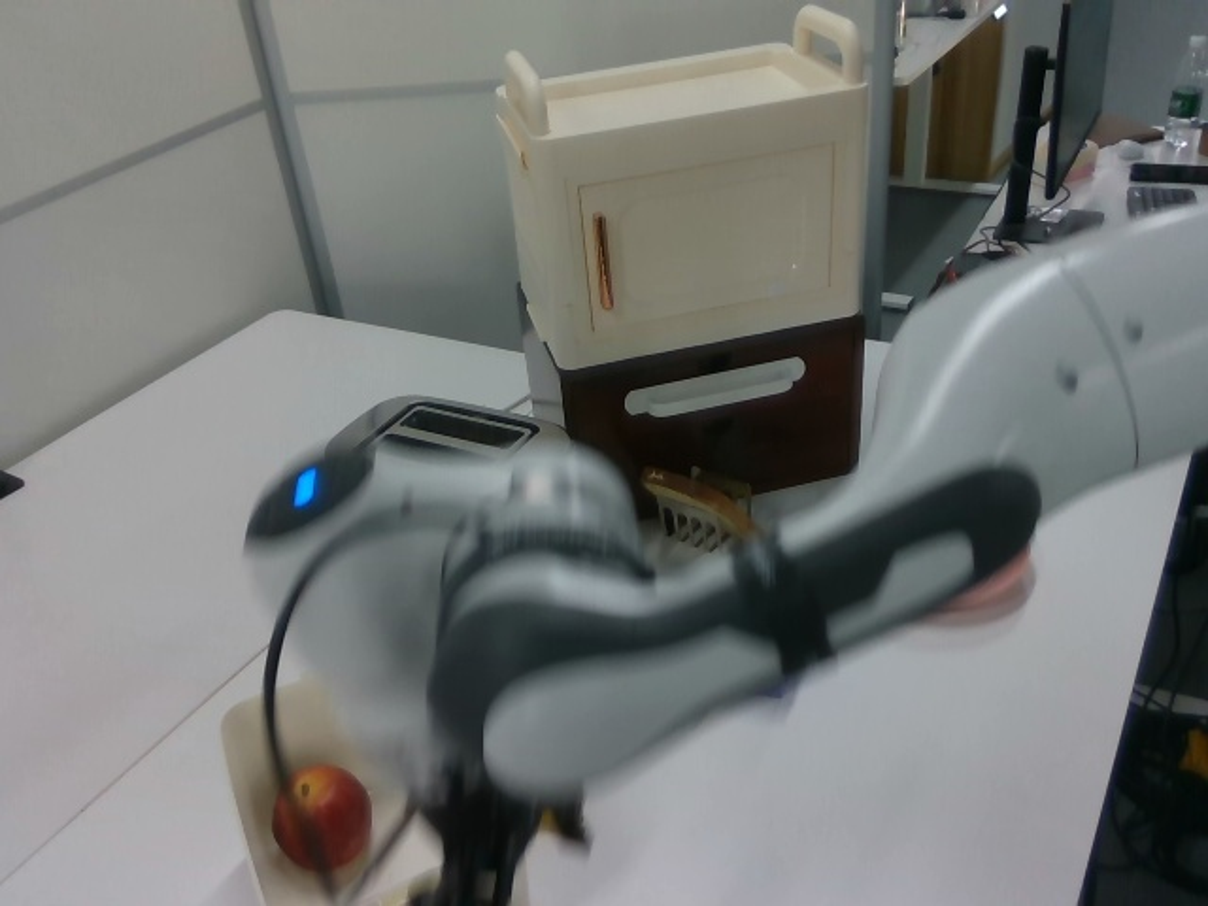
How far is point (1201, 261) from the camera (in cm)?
46.5
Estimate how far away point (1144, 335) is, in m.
0.461
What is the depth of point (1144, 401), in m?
0.465
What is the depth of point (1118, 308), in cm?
46.5
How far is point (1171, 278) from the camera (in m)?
0.465
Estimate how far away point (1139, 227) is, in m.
0.488
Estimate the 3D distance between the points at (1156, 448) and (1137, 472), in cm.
1.9
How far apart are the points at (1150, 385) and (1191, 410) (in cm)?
2.3
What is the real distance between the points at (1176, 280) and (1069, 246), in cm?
4.8
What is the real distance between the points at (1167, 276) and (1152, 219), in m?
0.038
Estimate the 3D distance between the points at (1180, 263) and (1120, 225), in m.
0.038
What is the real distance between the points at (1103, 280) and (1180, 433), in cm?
7.1
